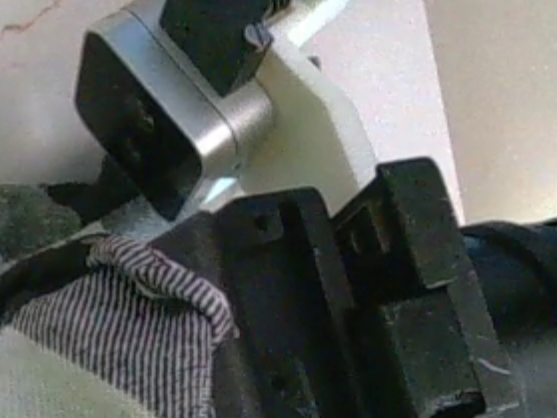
**hey which is further back, the spot at <242, 169> or the spot at <534, 161>
a. the spot at <242, 169>
b. the spot at <534, 161>**
b.

**Find the depth of the spot at <116, 297>.
a. 11.2 cm
b. 5.5 cm
c. 1.3 cm
d. 2.7 cm**
a.

**Need depth of the spot at <162, 349> from the camera.
a. 26.5 cm
b. 10.7 cm
c. 16.8 cm**
b.

